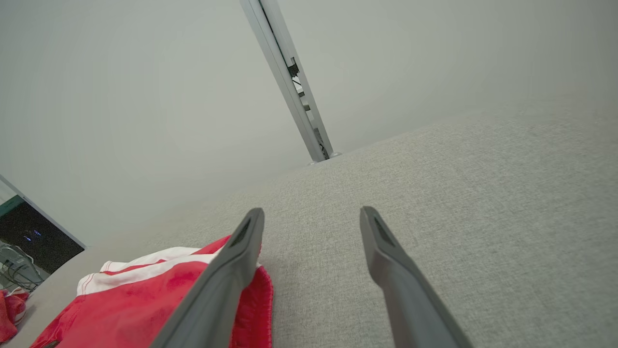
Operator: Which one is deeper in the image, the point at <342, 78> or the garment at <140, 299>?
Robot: point at <342, 78>
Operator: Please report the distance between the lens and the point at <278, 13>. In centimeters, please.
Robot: 47.8
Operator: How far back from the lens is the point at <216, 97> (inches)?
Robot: 22.2
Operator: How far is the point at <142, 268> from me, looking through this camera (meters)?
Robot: 0.255
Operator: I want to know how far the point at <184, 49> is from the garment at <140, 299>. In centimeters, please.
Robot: 49.5
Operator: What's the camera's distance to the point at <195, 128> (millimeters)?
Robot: 603
